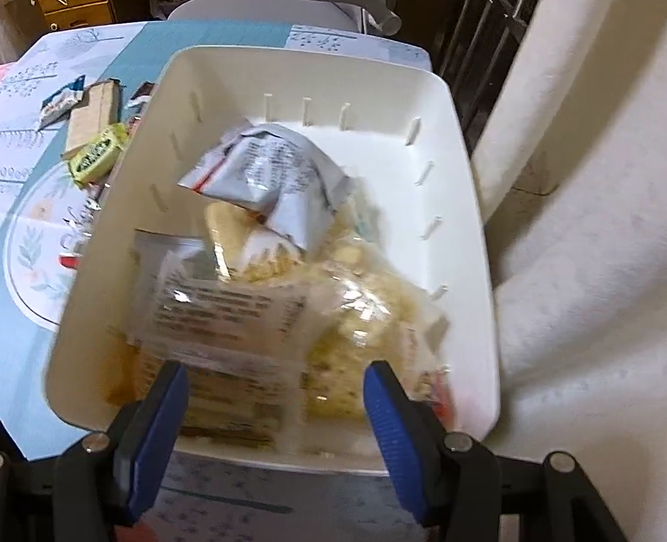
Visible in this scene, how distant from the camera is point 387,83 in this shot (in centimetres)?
32.4

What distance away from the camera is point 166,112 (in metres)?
0.27

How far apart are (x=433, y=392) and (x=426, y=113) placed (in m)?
0.26

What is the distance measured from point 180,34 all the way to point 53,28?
123.0 centimetres

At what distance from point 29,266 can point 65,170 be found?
11.6 centimetres

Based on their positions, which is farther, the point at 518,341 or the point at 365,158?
the point at 365,158

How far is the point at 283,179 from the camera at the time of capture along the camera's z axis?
0.24 metres

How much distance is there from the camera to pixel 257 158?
0.24 m

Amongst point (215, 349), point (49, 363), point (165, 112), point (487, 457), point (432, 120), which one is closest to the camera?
point (487, 457)

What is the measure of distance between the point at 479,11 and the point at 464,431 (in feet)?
2.59

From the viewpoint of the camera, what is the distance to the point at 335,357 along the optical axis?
0.22 metres

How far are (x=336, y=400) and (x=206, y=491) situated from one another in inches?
4.55

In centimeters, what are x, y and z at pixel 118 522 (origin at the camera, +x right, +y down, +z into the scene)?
(-4.2, 5.2, 5.5)

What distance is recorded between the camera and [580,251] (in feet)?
0.50

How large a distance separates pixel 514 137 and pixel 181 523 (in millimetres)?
362

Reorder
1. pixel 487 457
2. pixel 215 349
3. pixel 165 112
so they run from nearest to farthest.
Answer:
pixel 487 457 < pixel 215 349 < pixel 165 112

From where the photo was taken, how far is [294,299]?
223 mm

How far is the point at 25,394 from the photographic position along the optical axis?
0.718ft

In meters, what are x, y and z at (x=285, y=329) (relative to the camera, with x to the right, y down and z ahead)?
(-0.027, 0.033, 0.214)

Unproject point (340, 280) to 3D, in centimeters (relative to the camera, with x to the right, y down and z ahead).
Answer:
(0.4, 0.6, 24.6)

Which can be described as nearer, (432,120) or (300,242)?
(300,242)

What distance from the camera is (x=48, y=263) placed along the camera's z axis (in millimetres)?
269

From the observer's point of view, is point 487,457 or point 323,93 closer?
point 487,457
